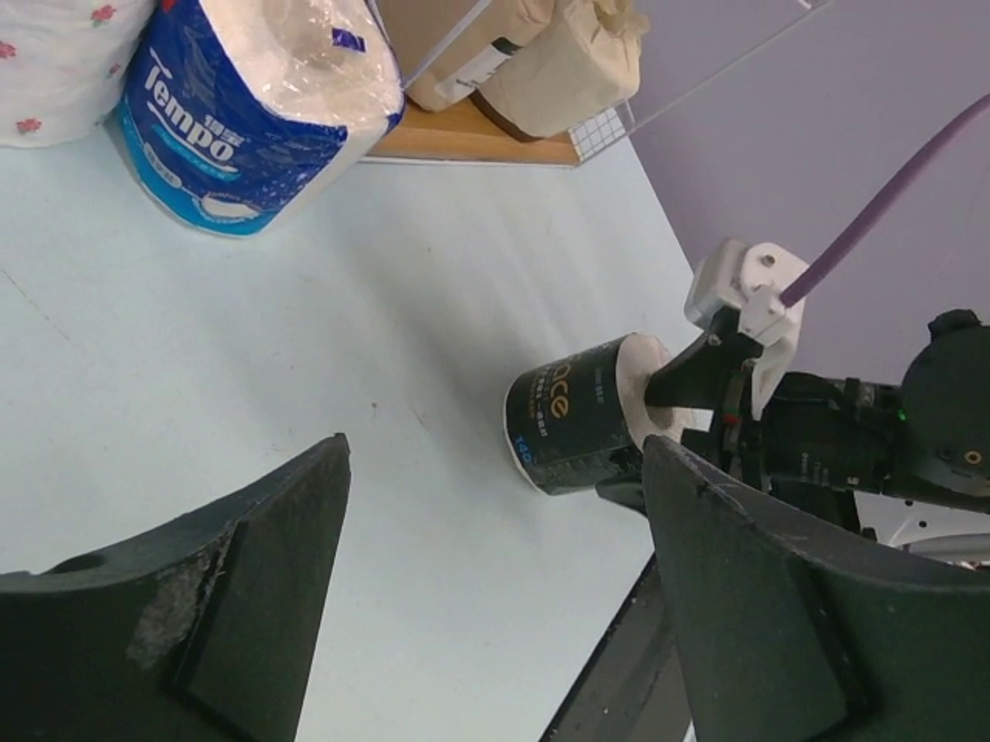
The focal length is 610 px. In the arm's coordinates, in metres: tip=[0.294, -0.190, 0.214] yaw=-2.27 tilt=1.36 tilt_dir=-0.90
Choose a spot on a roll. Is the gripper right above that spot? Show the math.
Roll: at (256, 99)
Going straight down, the gripper lands at: (207, 536)
Gap right in the picture ≈ -0.046 m (measured in the arm's xy plane; from this camera angle, the point appears right of the landing spot)
Gap up in the picture ≈ 0.160 m
Picture right, in the arm's axes = (cos(yaw), sin(yaw)) = (cos(-2.27), sin(-2.27)) = (-0.644, -0.765)
Picture up, in the arm's axes = (-sin(yaw), cos(yaw)) = (0.765, -0.644)
Move = gap right × picture right + gap up × picture up = -0.046 × (-0.644, -0.765) + 0.160 × (0.765, -0.644) = (0.152, -0.068) m
New position = tip + move = (0.294, -0.190) + (0.152, -0.068) = (0.446, -0.258) m
Distance to move = √(0.152² + (-0.068)²) = 0.167 m
Lined up (within 0.02 m)? 0.167 ≥ 0.02, so no
